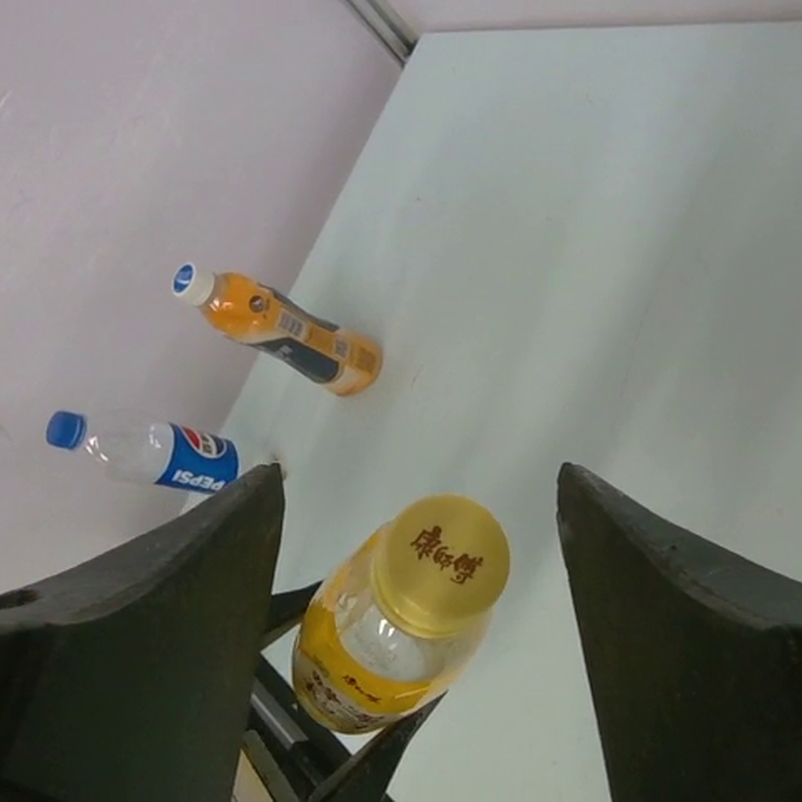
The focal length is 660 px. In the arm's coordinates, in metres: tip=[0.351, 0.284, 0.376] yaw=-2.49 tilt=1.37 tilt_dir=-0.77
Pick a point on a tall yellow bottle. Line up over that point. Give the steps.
Tall yellow bottle: at (395, 622)
Spot straight below the gripper: (442, 490)
Offset right in the image ≈ -0.018 m
Offset up in the image ≈ -0.028 m
Image right, in the arm's axes = (cos(yaw), sin(yaw)) = (cos(-2.49), sin(-2.49)) = (-0.795, -0.606)
Image up, in the arm's axes = (-sin(yaw), cos(yaw)) = (0.606, -0.795)
Move = offset right × image right + offset up × image up = -0.018 × (-0.795, -0.606) + (-0.028) × (0.606, -0.795) = (-0.003, 0.033) m
New position = tip + move = (0.351, 0.284) + (-0.003, 0.033) = (0.348, 0.317) m
Distance to move = √((-0.003)² + 0.033²) = 0.033 m
Lined up before moving (within 0.02 m)? 0.033 ≥ 0.02, so no
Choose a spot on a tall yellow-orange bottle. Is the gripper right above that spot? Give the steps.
Tall yellow-orange bottle: at (246, 309)
Spot straight below the gripper: (442, 490)
Offset right in the image ≈ -0.297 m
Offset up in the image ≈ 0.250 m
Image right, in the arm's axes = (cos(yaw), sin(yaw)) = (cos(-2.49), sin(-2.49)) = (-0.795, -0.606)
Image up, in the arm's axes = (-sin(yaw), cos(yaw)) = (0.606, -0.795)
Move = offset right × image right + offset up × image up = -0.297 × (-0.795, -0.606) + 0.250 × (0.606, -0.795) = (0.388, -0.019) m
New position = tip + move = (0.351, 0.284) + (0.388, -0.019) = (0.739, 0.265) m
Distance to move = √(0.388² + (-0.019)²) = 0.388 m
Lined up (within 0.02 m)? 0.388 ≥ 0.02, so no
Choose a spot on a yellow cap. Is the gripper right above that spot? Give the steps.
Yellow cap: at (440, 563)
Spot straight below the gripper: (442, 490)
Offset right in the image ≈ -0.001 m
Offset up in the image ≈ -0.017 m
Image right, in the arm's axes = (cos(yaw), sin(yaw)) = (cos(-2.49), sin(-2.49)) = (-0.795, -0.606)
Image up, in the arm's axes = (-sin(yaw), cos(yaw)) = (0.606, -0.795)
Move = offset right × image right + offset up × image up = -0.001 × (-0.795, -0.606) + (-0.017) × (0.606, -0.795) = (-0.010, 0.014) m
New position = tip + move = (0.351, 0.284) + (-0.010, 0.014) = (0.341, 0.298) m
Distance to move = √((-0.010)² + 0.014²) = 0.017 m
Lined up (within 0.02 m)? 0.017 < 0.02, so yes
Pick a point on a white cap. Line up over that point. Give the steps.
White cap: at (191, 284)
Spot straight below the gripper: (442, 490)
Offset right in the image ≈ -0.309 m
Offset up in the image ≈ 0.255 m
Image right, in the arm's axes = (cos(yaw), sin(yaw)) = (cos(-2.49), sin(-2.49)) = (-0.795, -0.606)
Image up, in the arm's axes = (-sin(yaw), cos(yaw)) = (0.606, -0.795)
Move = offset right × image right + offset up × image up = -0.309 × (-0.795, -0.606) + 0.255 × (0.606, -0.795) = (0.400, -0.015) m
New position = tip + move = (0.351, 0.284) + (0.400, -0.015) = (0.751, 0.269) m
Distance to move = √(0.400² + (-0.015)²) = 0.400 m
Lined up before moving (within 0.02 m)? 0.400 ≥ 0.02, so no
